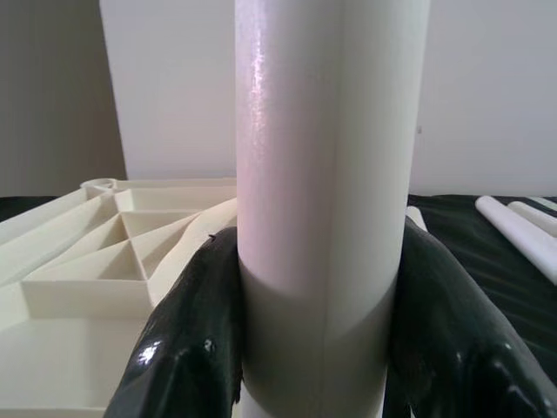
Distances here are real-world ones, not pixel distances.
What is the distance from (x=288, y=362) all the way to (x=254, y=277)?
0.018 m

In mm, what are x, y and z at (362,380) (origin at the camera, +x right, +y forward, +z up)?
(17, 70, -36)

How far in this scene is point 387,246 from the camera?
0.064 m

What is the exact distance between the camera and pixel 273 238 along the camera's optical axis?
63 millimetres

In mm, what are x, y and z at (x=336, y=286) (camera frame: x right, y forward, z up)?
(11, 62, -15)

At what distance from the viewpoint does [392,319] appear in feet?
0.233

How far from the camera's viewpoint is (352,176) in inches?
2.31

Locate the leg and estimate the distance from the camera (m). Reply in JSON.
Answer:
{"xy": [322, 173], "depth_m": 0.058}

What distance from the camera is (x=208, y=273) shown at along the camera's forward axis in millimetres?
67

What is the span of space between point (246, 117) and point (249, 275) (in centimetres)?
3.0

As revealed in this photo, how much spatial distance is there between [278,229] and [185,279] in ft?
0.068

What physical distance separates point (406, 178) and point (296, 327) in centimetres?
3.5

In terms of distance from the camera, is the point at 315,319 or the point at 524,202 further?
the point at 524,202

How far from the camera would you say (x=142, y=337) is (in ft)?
0.198

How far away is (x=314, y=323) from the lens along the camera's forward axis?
64 millimetres

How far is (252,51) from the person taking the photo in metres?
0.061

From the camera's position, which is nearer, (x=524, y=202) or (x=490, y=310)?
(x=490, y=310)
